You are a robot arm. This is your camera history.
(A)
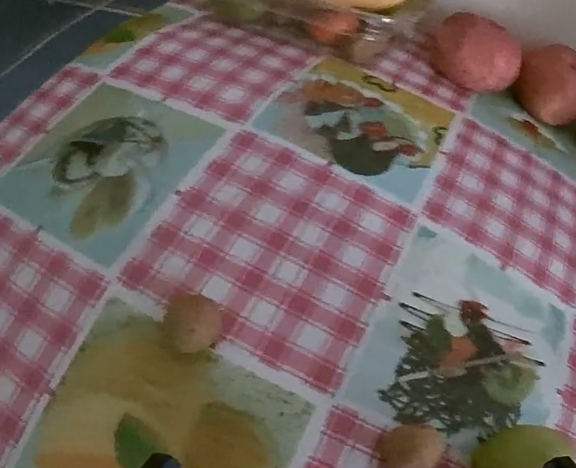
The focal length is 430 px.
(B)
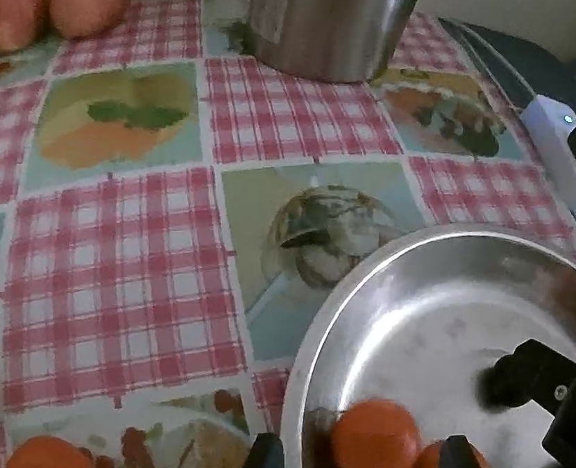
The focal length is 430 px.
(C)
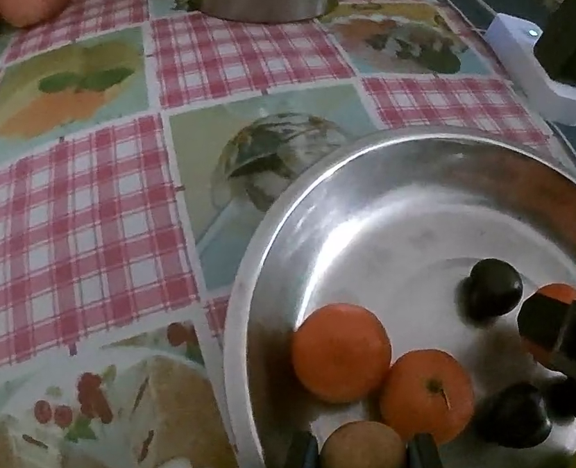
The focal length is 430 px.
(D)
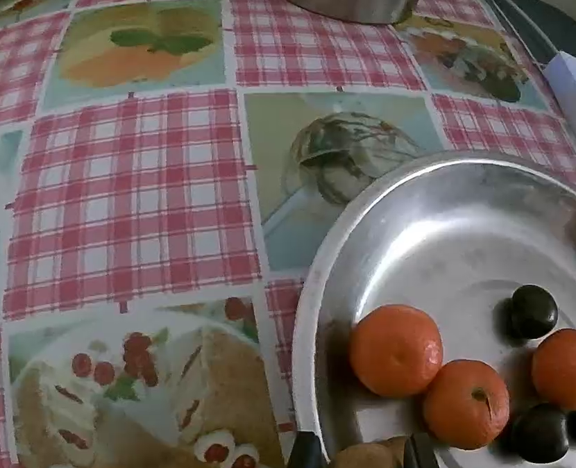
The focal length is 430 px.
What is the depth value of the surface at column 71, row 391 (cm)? The z-distance from the camera to the surface at column 71, row 391 is 14.7 cm.
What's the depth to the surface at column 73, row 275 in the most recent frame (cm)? From where the picture was taken, the surface at column 73, row 275 in the most recent frame is about 17.1 cm away.
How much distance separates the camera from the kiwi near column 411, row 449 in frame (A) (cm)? The kiwi near column 411, row 449 in frame (A) sits 15.2 cm from the camera.
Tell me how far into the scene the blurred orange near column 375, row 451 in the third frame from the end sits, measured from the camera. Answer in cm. Seen from the camera, the blurred orange near column 375, row 451 in the third frame from the end lies at a depth of 14.0 cm.
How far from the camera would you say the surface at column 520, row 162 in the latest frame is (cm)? From the lens, the surface at column 520, row 162 in the latest frame is about 19.8 cm away.
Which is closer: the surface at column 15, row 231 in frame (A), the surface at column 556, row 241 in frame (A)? Of the surface at column 15, row 231 in frame (A) and the surface at column 556, row 241 in frame (A), the one in front from the camera's view is the surface at column 15, row 231 in frame (A).
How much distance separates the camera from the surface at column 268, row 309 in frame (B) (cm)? By my estimate, the surface at column 268, row 309 in frame (B) is 19.6 cm from the camera.
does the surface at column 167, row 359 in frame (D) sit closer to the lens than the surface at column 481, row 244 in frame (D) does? Yes
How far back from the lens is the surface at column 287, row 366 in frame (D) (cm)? The surface at column 287, row 366 in frame (D) sits 16.3 cm from the camera.
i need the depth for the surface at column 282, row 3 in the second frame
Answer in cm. The surface at column 282, row 3 in the second frame lies at roughly 27.0 cm from the camera.
